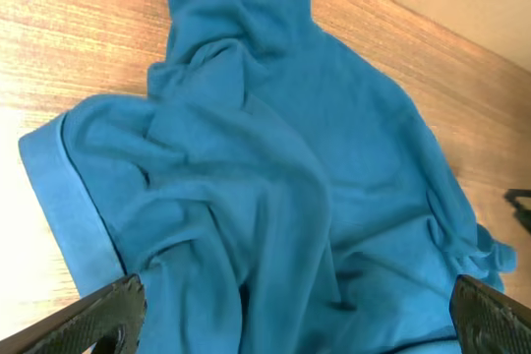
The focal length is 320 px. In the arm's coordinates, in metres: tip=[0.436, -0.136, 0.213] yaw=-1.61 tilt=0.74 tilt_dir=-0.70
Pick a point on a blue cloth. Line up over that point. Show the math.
Blue cloth: at (259, 181)
Where the gripper would land: (182, 238)
Error right in the picture ~ 0.064 m
Error up in the picture ~ 0.051 m
Picture right, in the arm's axes = (cos(yaw), sin(yaw)) = (cos(-1.61), sin(-1.61)) = (-0.039, -0.999)
Picture up, in the arm's axes = (-sin(yaw), cos(yaw)) = (0.999, -0.039)
Move = error right * picture right + error up * picture up = 0.064 * (-0.039, -0.999) + 0.051 * (0.999, -0.039) = (0.048, -0.066) m
Target = tip + move = (0.436, -0.136) + (0.048, -0.066) = (0.484, -0.202) m
Distance to move = sqrt(0.048**2 + (-0.066)**2) = 0.082 m
Lined up before the move (within 0.02 m)? 0.082 >= 0.02, so no
